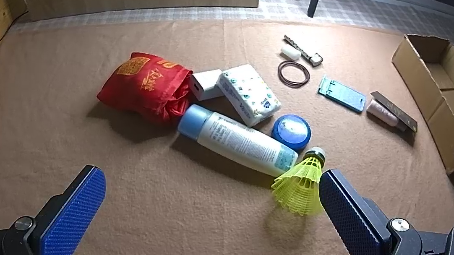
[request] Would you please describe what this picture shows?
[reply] A gripper faces a brown surface scattered with small items, including a pouch, a bottle, a tissue pack, a round blue container and a shuttlecock, with a cardboard box at the right edge.
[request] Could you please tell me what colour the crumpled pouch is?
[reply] The crumpled pouch is red with gold markings.
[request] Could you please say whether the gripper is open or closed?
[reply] It is open.
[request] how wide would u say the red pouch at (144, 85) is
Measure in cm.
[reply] about 11.6 cm
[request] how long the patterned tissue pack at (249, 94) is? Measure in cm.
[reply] about 7.9 cm
